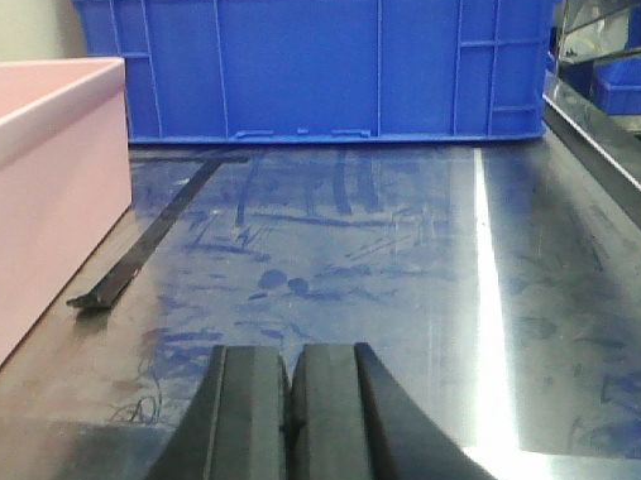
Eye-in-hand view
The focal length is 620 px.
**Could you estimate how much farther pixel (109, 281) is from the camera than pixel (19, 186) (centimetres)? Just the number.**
5.9

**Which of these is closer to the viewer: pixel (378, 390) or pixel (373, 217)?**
pixel (378, 390)

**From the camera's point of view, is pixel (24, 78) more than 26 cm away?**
yes

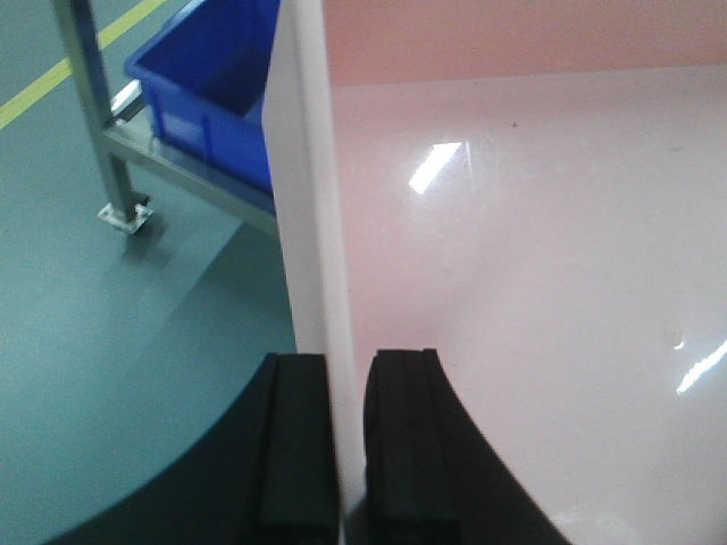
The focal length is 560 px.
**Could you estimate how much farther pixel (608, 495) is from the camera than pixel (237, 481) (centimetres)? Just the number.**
14.4

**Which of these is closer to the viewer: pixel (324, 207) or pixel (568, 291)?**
pixel (324, 207)

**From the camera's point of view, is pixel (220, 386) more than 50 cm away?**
yes

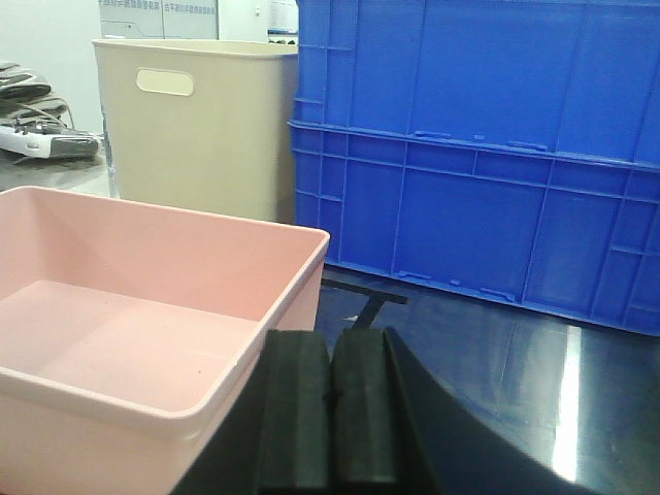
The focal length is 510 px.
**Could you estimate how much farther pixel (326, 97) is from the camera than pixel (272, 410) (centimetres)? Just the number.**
46.1

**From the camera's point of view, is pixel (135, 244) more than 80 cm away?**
no

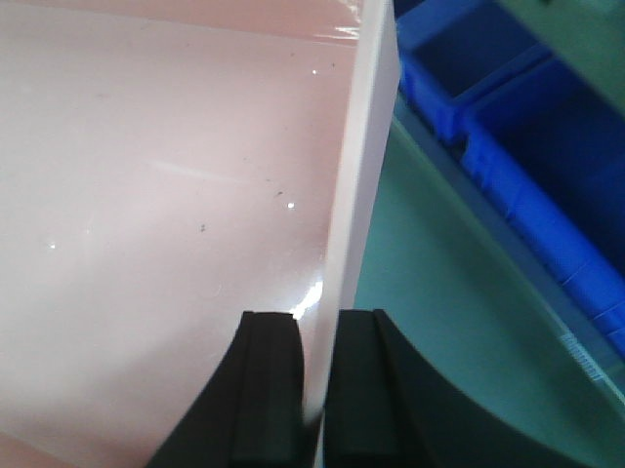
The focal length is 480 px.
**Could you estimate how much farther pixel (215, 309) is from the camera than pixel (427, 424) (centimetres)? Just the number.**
14.5

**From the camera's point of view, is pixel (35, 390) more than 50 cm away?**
no

